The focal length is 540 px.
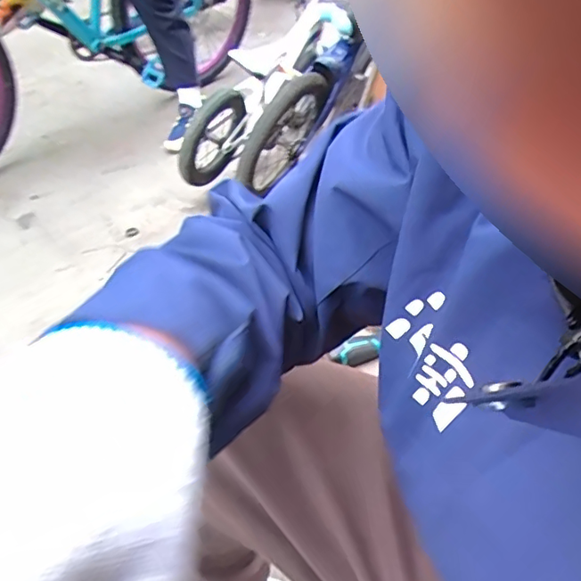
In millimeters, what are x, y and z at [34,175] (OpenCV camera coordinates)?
(-830, -374, 1750)

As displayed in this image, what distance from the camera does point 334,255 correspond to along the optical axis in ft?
1.061

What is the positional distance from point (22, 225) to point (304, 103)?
0.885 m

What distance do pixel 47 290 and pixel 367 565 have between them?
3.957 ft

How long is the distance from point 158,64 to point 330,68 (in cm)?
65.9

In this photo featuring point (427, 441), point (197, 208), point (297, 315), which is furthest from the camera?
point (197, 208)

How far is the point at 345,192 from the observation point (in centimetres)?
31.2

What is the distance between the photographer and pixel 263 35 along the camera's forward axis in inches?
97.46

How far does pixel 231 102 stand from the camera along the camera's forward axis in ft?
4.252

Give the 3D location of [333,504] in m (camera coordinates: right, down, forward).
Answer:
(0.034, 0.169, 0.426)

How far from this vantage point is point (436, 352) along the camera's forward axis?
0.852 feet

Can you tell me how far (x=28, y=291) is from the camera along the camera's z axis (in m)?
1.397

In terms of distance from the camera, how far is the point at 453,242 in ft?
0.873

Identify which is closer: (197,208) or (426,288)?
(426,288)

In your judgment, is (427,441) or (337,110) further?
(337,110)

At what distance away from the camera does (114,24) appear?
1561 mm

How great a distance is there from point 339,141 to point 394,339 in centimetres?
13.1

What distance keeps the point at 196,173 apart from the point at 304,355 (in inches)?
43.26

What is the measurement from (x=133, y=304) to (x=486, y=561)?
18.2cm

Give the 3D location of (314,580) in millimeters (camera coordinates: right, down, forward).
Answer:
(18, 224, 417)

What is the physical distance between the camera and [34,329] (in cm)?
133.0

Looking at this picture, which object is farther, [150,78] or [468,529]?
[150,78]

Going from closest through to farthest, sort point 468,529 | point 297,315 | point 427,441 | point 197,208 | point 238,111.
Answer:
point 468,529 < point 427,441 < point 297,315 < point 238,111 < point 197,208
